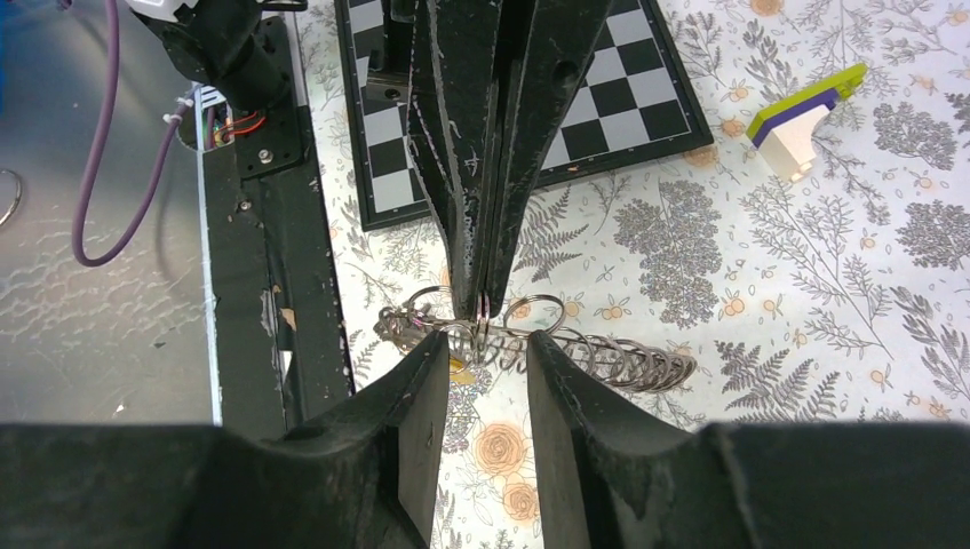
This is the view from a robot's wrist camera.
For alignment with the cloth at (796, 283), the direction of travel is right.
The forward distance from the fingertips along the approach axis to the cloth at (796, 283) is 17.0 centimeters.
